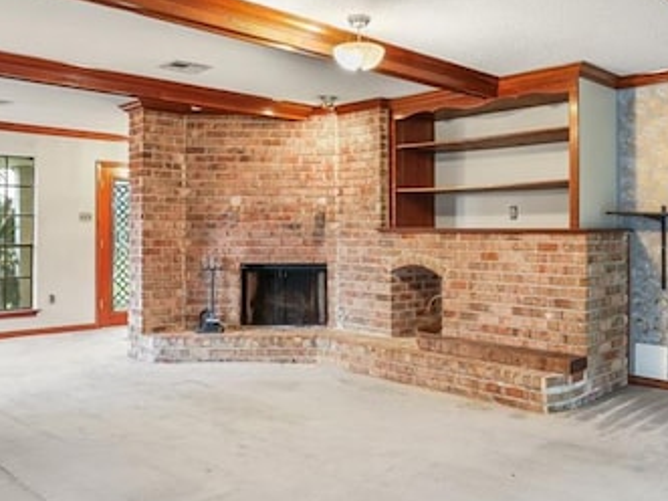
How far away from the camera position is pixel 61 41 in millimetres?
4538

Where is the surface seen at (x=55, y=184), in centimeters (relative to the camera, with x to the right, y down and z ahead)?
(-310, -75, 833)

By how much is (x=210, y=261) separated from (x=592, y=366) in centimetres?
371

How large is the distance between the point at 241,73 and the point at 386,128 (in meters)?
1.53

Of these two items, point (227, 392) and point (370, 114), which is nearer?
point (227, 392)

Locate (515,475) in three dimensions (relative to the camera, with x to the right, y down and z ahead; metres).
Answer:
(0.88, 1.09, 3.42)

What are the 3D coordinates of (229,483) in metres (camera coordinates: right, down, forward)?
(-0.48, 1.09, 3.44)

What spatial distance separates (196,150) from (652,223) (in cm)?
414

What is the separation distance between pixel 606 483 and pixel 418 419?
1.39 metres

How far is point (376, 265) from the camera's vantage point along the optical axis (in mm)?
6352

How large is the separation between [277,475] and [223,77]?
3.23 metres

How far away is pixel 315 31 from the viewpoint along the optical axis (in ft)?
13.0

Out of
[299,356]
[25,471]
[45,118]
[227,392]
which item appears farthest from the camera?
[45,118]

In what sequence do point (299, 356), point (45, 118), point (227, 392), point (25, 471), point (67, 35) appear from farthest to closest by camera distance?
1. point (45, 118)
2. point (299, 356)
3. point (227, 392)
4. point (67, 35)
5. point (25, 471)

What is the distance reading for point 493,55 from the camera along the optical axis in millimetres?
4627

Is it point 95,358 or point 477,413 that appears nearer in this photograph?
point 477,413

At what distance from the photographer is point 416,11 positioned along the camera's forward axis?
12.1 feet

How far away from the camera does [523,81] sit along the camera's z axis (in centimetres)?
524

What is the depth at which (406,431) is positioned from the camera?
4.20m

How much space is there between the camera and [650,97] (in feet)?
16.7

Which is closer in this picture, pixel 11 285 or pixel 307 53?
pixel 307 53

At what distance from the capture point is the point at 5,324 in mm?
8026

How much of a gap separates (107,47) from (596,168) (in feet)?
11.4
